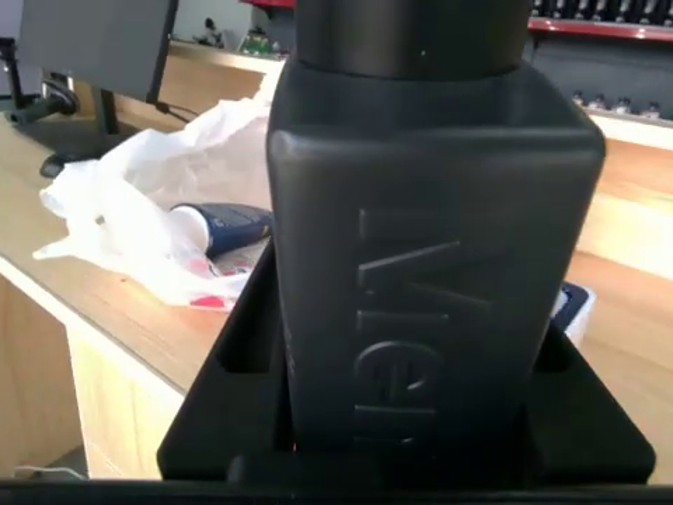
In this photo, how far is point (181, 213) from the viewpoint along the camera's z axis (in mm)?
443

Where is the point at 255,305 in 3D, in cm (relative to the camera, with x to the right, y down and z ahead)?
(-1.6, 1.1, 9.5)

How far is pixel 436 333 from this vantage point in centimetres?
6.3

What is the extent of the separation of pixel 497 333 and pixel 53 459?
160.7cm

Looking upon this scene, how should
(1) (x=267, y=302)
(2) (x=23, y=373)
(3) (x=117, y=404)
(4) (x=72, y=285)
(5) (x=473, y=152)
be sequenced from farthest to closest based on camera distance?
1. (2) (x=23, y=373)
2. (4) (x=72, y=285)
3. (3) (x=117, y=404)
4. (1) (x=267, y=302)
5. (5) (x=473, y=152)

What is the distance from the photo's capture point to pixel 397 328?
2.49 inches

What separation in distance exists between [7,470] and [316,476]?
60.87 inches

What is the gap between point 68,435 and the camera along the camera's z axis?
1322 millimetres

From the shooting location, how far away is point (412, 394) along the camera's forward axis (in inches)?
2.78

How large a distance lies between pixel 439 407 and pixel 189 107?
0.97 metres

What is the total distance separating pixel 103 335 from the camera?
13.86 inches

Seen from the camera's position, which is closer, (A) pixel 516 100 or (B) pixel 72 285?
(A) pixel 516 100

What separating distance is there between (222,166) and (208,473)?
530 millimetres

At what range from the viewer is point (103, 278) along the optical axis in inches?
16.90

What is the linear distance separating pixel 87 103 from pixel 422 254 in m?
1.15

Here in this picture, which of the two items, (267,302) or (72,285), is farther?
(72,285)

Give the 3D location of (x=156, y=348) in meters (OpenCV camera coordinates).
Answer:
(-0.135, 0.072, 0.349)

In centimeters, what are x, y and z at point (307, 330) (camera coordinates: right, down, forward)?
(-0.4, 1.1, 6.4)

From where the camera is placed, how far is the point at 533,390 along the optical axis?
0.256 ft

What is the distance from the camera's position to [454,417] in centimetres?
7.3

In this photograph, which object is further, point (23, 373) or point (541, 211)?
point (23, 373)

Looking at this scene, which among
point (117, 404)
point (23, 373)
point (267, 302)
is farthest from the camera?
point (23, 373)

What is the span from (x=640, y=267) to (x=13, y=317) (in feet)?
4.17
